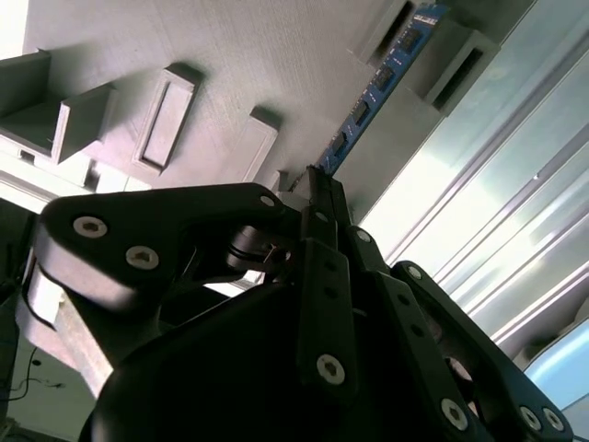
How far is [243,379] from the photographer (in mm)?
65

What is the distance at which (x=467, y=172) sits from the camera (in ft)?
0.703

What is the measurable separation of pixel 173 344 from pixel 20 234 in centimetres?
147.8

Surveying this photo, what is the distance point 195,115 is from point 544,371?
11.16 inches

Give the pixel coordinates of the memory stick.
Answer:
(372,87)

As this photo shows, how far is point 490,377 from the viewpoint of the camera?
0.093m

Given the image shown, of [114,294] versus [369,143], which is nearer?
[114,294]

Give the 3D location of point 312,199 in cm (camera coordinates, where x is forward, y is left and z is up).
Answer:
(13.8, -0.7, 0.7)

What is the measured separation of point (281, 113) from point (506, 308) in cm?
21.8

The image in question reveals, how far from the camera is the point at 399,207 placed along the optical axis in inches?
9.00

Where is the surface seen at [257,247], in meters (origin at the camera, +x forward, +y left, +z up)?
(0.112, 0.011, -0.009)

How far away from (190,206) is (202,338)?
39mm

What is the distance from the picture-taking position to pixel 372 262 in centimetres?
11.7

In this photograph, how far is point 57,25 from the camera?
0.177m

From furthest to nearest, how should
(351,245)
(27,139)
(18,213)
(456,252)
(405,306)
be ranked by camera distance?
(18,213)
(456,252)
(27,139)
(351,245)
(405,306)

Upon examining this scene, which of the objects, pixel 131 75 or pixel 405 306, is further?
pixel 131 75

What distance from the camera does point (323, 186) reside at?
14.9cm

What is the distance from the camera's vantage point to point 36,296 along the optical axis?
79 mm
